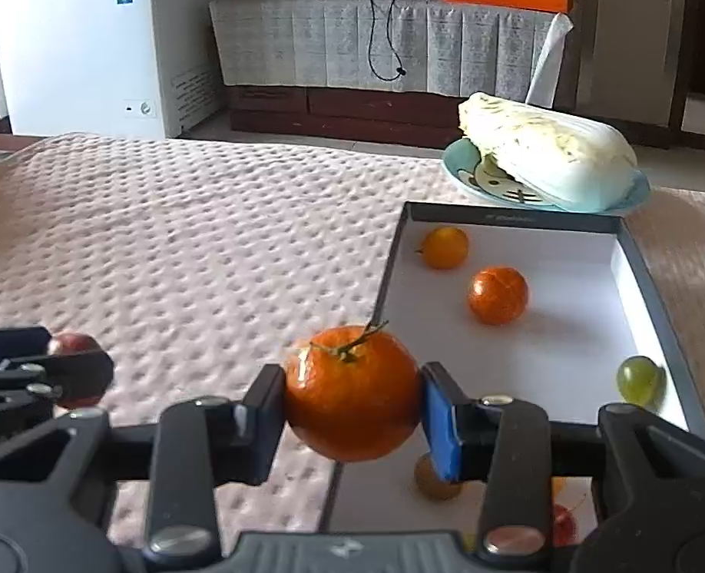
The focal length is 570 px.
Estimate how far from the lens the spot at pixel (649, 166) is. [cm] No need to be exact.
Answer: about 189 centimeters
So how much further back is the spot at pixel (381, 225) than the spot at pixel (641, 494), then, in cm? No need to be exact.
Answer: about 43 centimeters
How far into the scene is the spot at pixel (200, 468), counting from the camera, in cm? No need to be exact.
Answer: about 7 centimeters
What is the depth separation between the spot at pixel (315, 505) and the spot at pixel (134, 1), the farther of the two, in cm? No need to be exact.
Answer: about 138 centimeters
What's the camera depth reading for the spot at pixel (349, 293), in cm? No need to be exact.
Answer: about 41 centimeters
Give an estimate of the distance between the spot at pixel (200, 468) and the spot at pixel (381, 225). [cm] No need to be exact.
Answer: about 43 centimeters
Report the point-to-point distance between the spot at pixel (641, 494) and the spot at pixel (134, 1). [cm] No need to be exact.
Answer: about 201 centimeters
